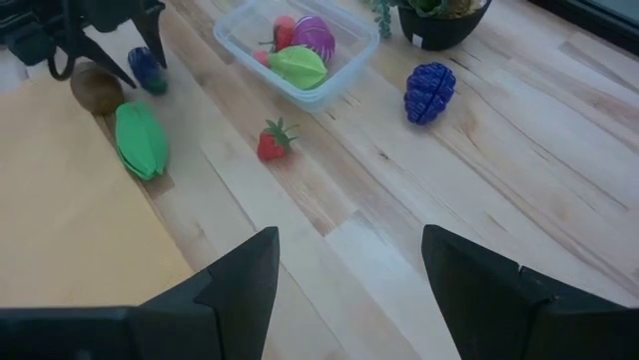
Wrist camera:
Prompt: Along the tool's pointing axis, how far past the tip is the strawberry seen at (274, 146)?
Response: 22.2 centimeters

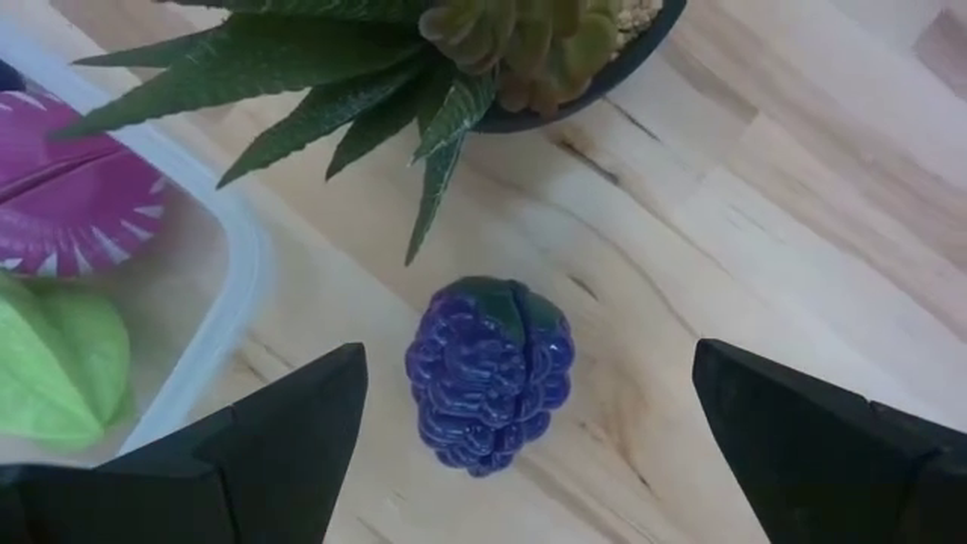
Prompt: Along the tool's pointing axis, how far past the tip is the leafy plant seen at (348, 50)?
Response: 1.0 centimeters

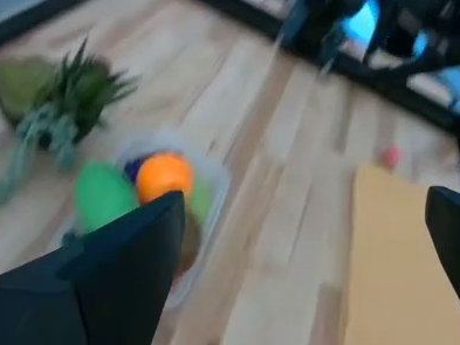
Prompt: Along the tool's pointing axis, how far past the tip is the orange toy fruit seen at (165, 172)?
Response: 22.3 centimeters

